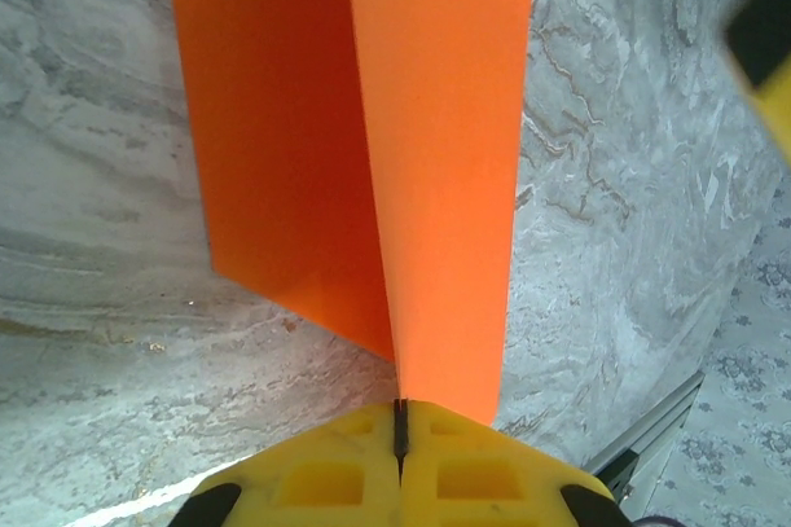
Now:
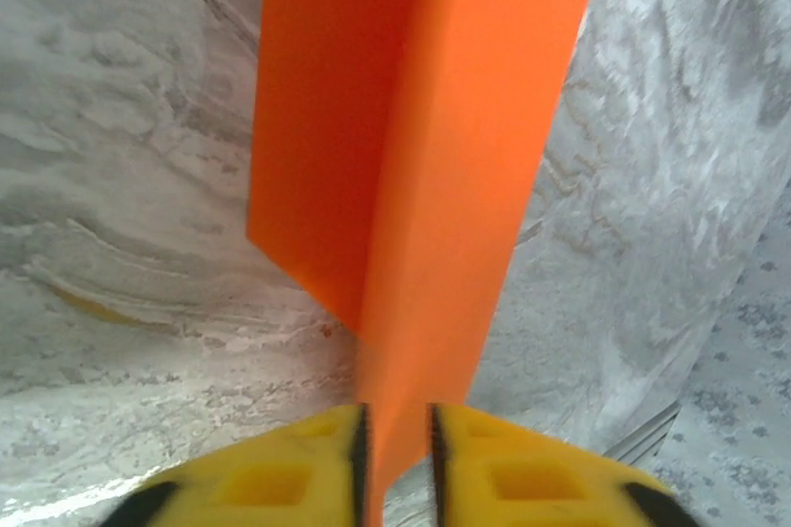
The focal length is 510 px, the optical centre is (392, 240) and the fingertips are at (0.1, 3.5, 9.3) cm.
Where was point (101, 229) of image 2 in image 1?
out of view
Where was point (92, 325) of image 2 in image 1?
out of view
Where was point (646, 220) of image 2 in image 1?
[650, 181]
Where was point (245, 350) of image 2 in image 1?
[191, 353]
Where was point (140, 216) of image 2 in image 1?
[25, 206]
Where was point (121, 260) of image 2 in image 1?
[9, 260]
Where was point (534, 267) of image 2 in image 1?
[527, 239]
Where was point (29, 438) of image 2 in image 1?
out of view
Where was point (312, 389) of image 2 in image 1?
[281, 390]
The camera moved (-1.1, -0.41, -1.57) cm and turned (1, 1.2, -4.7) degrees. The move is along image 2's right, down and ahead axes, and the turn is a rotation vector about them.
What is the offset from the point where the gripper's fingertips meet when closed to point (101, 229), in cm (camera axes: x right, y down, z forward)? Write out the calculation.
Match in image 1: out of view, so can't triangulate
Depth by eye ≈ 8.6 cm
Right of the camera = (x - centre x) * depth / focal length = (101 - 392) * 8.6 / 510 = -4.9 cm
Down from the camera = (y - centre y) * depth / focal length = (229 - 240) * 8.6 / 510 = -0.2 cm
Offset = (right, down, depth) - fingertips = (-4.9, -0.2, 8.6) - (0.1, 3.5, 9.3) = (-5.0, -3.7, -0.7) cm
Would the fingertips close on that exact spot? no
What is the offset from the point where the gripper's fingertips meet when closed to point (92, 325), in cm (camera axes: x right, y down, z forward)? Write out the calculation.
Match in image 1: out of view, so can't triangulate
Depth by eye ≈ 9.1 cm
Right of the camera = (x - centre x) * depth / focal length = (92 - 392) * 9.1 / 510 = -5.4 cm
Down from the camera = (y - centre y) * depth / focal length = (325 - 240) * 9.1 / 510 = 1.5 cm
Offset = (right, down, depth) - fingertips = (-5.4, 1.5, 9.1) - (0.1, 3.5, 9.3) = (-5.5, -2.0, -0.2) cm
Would the fingertips close on that exact spot? no
